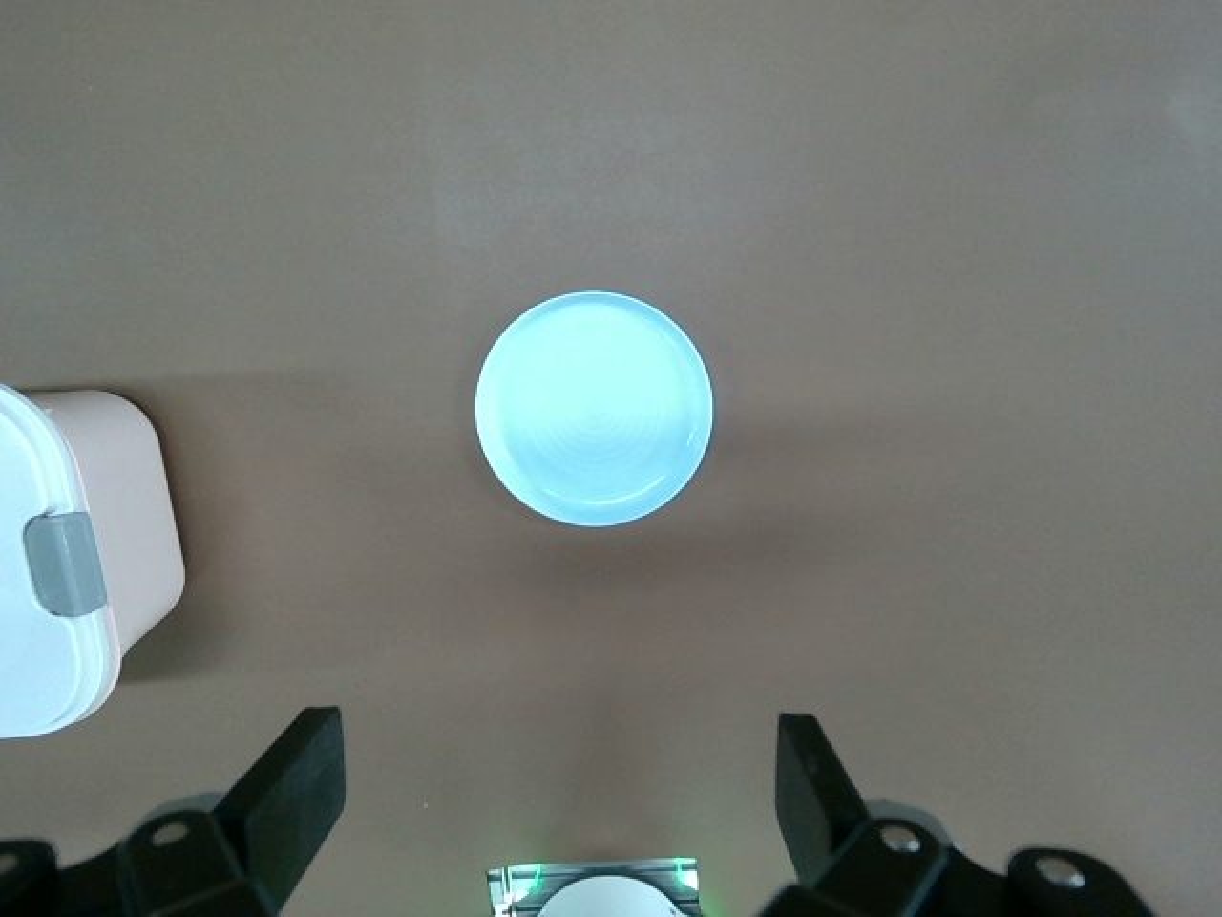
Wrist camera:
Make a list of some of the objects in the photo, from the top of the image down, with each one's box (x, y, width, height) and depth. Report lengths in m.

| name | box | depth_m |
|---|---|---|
| light blue round lid | [475, 292, 239, 235] | 0.593 |
| white plastic container | [0, 386, 185, 351] | 0.463 |
| light blue round lid | [0, 386, 120, 351] | 0.466 |

